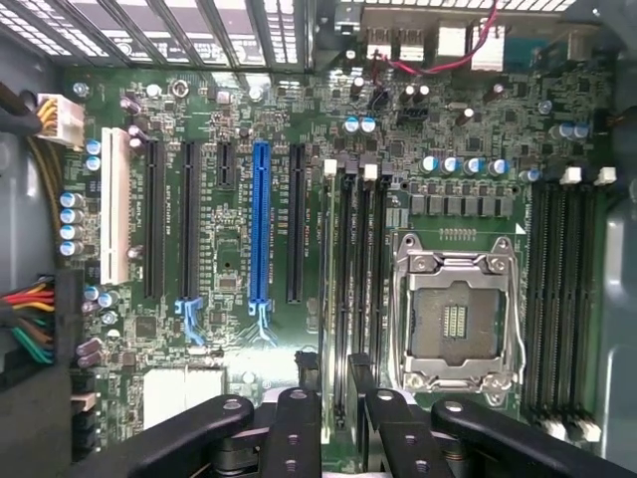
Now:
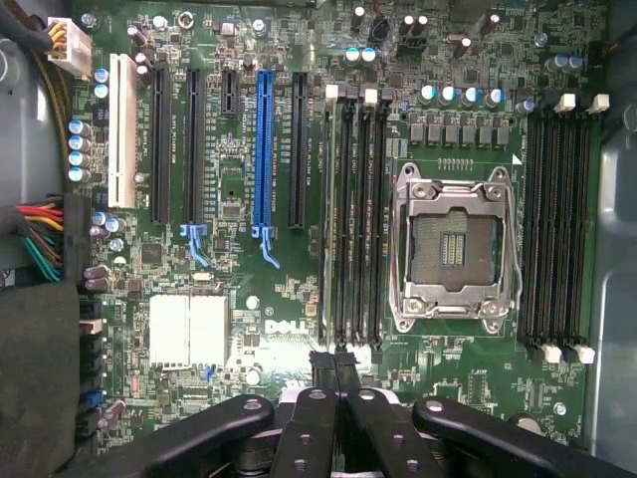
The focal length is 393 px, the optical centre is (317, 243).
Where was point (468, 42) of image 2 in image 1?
[471, 112]
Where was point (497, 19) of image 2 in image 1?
[500, 89]
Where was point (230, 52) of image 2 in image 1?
[226, 121]
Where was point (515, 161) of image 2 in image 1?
[518, 231]
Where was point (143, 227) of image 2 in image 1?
[137, 300]
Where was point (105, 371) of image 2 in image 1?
[98, 446]
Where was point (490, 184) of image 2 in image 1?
[493, 256]
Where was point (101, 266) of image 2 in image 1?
[94, 340]
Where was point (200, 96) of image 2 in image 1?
[195, 168]
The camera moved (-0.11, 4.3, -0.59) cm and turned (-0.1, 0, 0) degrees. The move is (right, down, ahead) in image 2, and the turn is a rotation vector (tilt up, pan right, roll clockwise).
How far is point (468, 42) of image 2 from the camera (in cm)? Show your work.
Match in image 1: (471, 112)
Lens distortion: small
Corrected for the turn = (471, 112) rotated by (0.1, 0, 0) degrees = (471, 111)
Parallax in y = 111 - 42 = 69 px
Pixels from centre = 111 - 243 = -132 px
Depth = (focal length * move down - pixels from centre * move ahead) / parallax = (393 * 4.3 - (-132) * (-0.59)) / 69 = (1689.9 - 77.88) / 69 = 1612.02 / 69 = 23.4 cm
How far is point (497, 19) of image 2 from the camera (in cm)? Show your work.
Match in image 1: (500, 89)
Lens distortion: small
Corrected for the turn = (500, 89) rotated by (0.1, 0, 0) degrees = (500, 88)
Parallax in y = 88 - 19 = 69 px
Pixels from centre = 88 - 243 = -155 px
Depth = (focal length * move down - pixels from centre * move ahead) / parallax = (393 * 4.3 - (-155) * (-0.59)) / 69 = (1689.9 - 91.45) / 69 = 1598.45 / 69 = 23.2 cm
